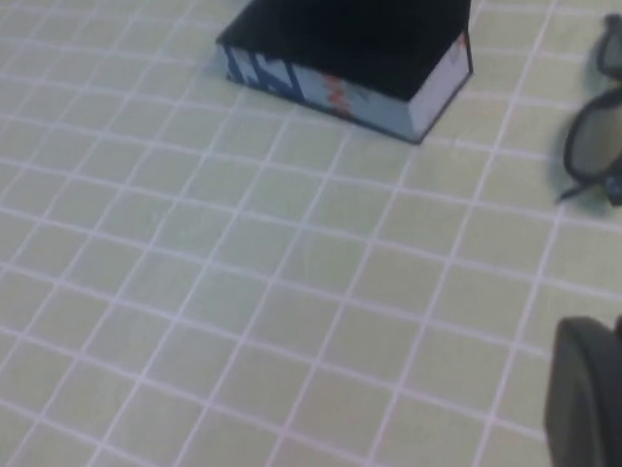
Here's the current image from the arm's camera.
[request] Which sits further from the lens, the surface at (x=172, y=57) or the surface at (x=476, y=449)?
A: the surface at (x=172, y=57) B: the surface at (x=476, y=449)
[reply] A
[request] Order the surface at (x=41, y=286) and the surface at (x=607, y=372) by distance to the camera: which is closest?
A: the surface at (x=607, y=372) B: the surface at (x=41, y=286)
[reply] A
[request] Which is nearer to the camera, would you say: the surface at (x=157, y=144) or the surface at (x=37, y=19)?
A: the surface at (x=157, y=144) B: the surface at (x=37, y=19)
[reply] A
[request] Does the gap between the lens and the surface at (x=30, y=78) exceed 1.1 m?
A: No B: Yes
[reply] A
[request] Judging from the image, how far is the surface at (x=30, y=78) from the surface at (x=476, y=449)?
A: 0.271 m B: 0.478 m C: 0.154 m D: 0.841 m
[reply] B
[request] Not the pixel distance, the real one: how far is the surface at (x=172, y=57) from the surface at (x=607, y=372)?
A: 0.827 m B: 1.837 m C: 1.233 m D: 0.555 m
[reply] D
